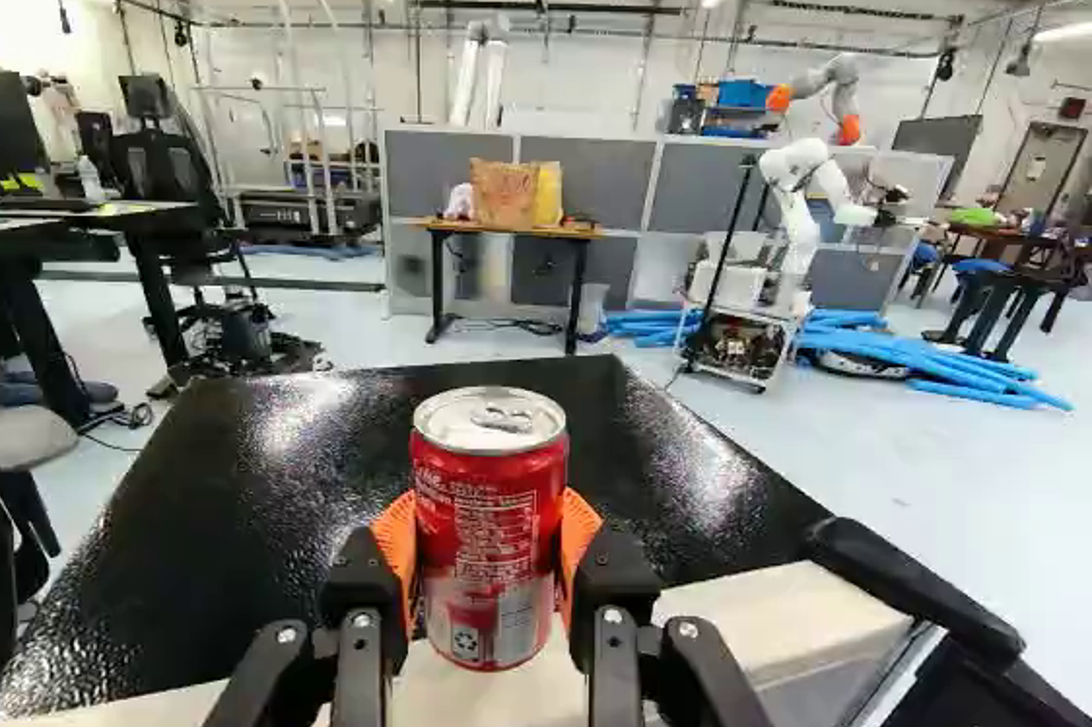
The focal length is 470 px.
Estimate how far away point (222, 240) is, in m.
2.646
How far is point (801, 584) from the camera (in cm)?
25.8
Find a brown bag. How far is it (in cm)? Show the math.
Position in the image: (502, 185)
Edges: (475, 192), (535, 198)
Apparent size = √((535 - 475)² + (198 - 192)²) = 60 px
Actual size ≈ 31.9 cm
Distance = focal length · actual size / apparent size = 470 · 31.9 / 60 = 249.9 cm
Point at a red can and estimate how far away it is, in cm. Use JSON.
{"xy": [490, 448], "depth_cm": 14.3}
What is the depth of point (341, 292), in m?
4.073
